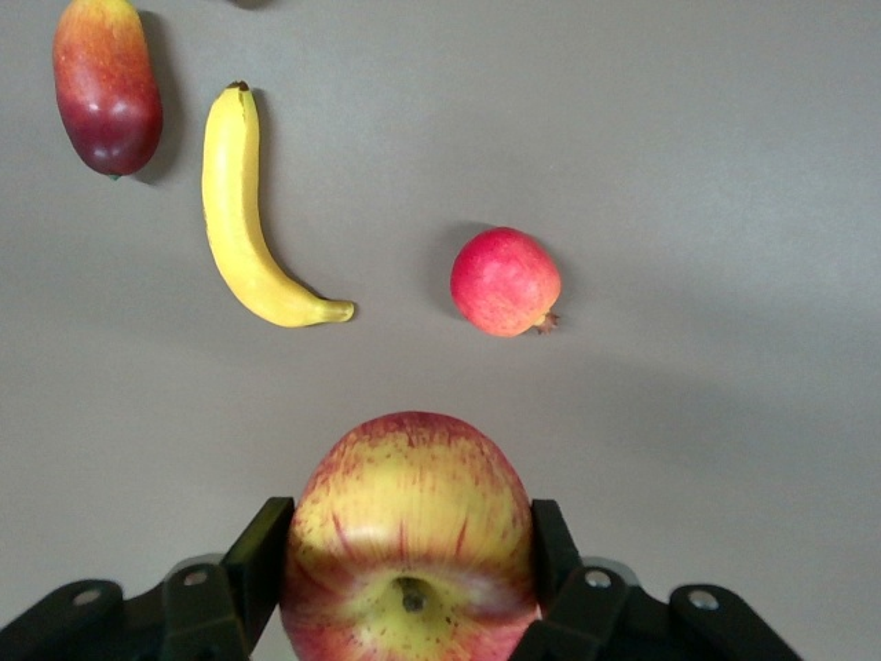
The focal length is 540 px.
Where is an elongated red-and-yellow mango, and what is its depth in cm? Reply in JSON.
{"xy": [105, 86], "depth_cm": 36.3}
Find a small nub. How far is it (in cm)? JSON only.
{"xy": [548, 322], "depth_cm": 39.3}
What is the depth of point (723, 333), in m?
0.427
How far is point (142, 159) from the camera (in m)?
0.398
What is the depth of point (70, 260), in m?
0.454
